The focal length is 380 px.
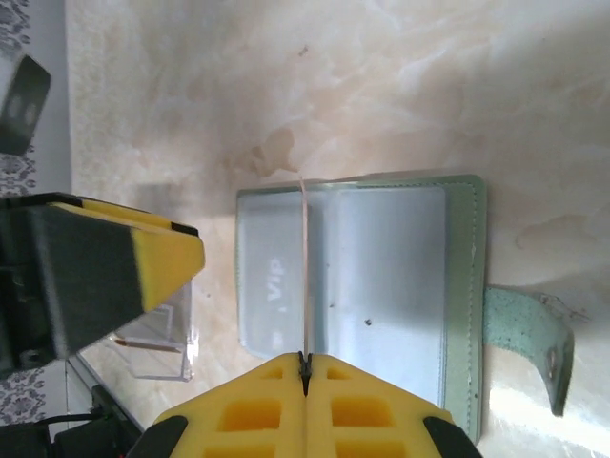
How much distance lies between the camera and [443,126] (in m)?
0.148

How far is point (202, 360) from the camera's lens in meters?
0.302

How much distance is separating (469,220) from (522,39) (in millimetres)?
64

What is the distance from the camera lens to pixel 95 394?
508 millimetres

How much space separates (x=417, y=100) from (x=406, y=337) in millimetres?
99

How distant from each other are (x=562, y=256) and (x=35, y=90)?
8.78 inches

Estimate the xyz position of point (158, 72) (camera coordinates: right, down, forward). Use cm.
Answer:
(-13.3, -14.7, 33.9)

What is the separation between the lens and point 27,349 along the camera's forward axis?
14.5 cm

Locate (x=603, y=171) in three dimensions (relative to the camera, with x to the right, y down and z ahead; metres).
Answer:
(0.090, -0.019, 0.112)

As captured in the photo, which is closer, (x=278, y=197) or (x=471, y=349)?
(x=471, y=349)

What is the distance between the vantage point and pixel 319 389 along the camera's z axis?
0.072 metres

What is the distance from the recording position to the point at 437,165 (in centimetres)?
15.0

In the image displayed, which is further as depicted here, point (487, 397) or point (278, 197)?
point (278, 197)

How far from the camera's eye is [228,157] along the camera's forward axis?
0.855 feet

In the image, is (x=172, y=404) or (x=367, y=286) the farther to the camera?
(x=172, y=404)

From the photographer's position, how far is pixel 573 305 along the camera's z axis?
11.9 cm

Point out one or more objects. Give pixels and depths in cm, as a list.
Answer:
- holder [400,287]: 16.0 cm
- thin tan credit card [305,258]: 19.2 cm

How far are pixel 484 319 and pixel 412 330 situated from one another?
30 mm
